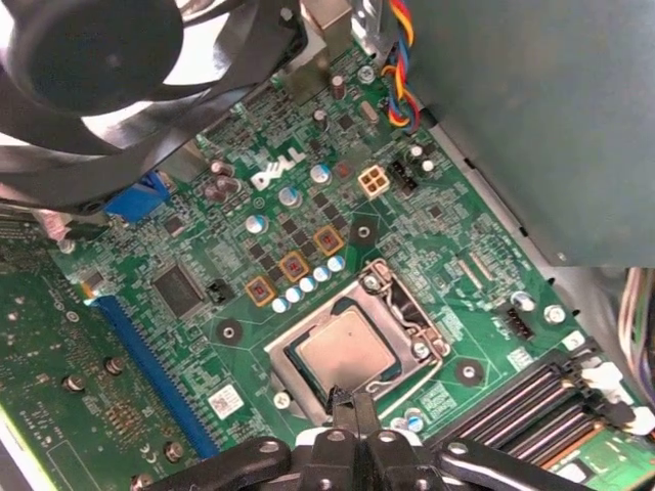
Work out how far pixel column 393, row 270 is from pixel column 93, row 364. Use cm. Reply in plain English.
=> Taking depth into account, pixel column 393, row 270 and pixel column 93, row 364 are 12.4 cm apart.
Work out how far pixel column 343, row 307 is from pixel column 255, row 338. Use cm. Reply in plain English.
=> Taking depth into account, pixel column 343, row 307 and pixel column 255, row 338 are 4.2 cm apart.
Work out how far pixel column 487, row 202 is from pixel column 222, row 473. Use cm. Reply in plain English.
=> Taking depth into account, pixel column 487, row 202 and pixel column 222, row 473 are 14.9 cm apart.
